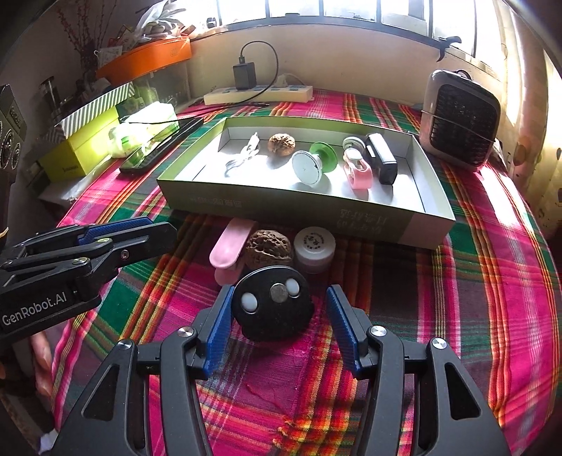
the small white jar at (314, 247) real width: 2.6 centimetres
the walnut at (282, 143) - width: 3.0 centimetres
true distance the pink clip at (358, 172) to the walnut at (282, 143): 8.9 centimetres
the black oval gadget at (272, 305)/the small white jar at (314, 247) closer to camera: The black oval gadget
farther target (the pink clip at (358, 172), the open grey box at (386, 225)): The pink clip
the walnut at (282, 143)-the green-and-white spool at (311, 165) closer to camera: The green-and-white spool
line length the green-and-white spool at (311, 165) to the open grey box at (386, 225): 8.2 centimetres
